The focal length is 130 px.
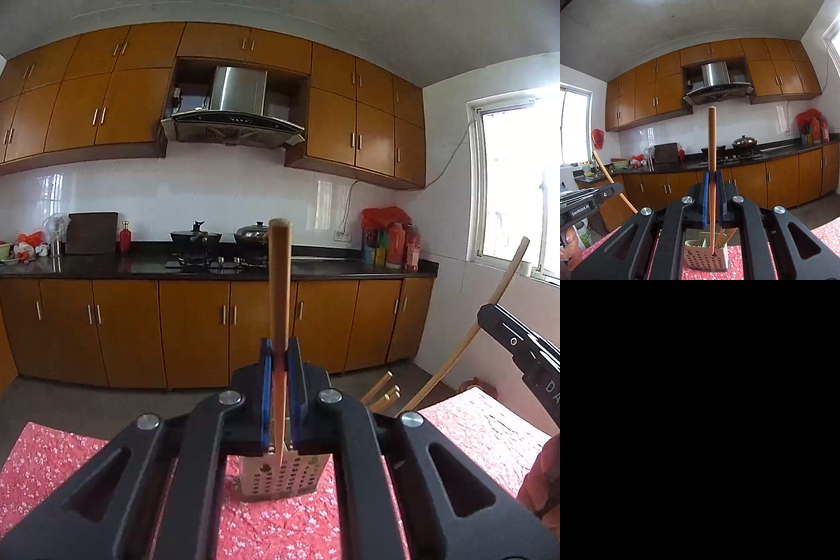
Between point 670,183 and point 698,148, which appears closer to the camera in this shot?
point 670,183

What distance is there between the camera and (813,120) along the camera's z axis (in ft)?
4.099

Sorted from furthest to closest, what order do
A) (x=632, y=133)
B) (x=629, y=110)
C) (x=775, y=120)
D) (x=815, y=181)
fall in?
(x=632, y=133), (x=629, y=110), (x=775, y=120), (x=815, y=181)

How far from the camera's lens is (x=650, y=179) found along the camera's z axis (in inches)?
59.38

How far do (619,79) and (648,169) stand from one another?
1704mm

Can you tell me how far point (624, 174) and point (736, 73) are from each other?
2206 mm

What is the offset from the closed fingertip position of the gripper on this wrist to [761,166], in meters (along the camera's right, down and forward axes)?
(0.613, 0.239, 1.105)

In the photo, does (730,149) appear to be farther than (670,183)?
Yes

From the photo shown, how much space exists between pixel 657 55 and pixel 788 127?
91.78 inches

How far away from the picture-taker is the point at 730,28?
1504 mm

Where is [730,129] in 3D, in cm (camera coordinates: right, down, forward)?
(43.1, -14.8, 183.8)

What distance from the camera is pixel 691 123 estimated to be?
1970 millimetres

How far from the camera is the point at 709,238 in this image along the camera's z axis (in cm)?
30.2

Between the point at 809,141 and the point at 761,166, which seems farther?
the point at 809,141

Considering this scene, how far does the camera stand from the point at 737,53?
57.44 inches

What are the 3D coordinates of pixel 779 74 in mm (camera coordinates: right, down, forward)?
(1011, -855, 1341)

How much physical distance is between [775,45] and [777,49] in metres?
0.079

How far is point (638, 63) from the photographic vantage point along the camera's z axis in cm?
185.1

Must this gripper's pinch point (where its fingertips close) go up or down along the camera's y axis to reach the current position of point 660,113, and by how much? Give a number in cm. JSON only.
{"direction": "up", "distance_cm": 38.4}

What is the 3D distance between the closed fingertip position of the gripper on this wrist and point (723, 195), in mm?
44

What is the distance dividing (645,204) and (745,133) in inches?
66.50

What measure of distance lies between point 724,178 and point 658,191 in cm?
81.4

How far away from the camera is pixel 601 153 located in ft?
5.968

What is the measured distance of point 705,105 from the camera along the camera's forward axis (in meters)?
1.927

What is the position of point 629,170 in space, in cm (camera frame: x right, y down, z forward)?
(-105.6, 44.2, 175.9)

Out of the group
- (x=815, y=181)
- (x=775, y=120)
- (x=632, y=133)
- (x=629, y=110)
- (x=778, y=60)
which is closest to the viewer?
(x=815, y=181)

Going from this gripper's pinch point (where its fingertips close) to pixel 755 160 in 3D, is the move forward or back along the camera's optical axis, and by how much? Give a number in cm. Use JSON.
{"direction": "forward", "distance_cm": 112.0}
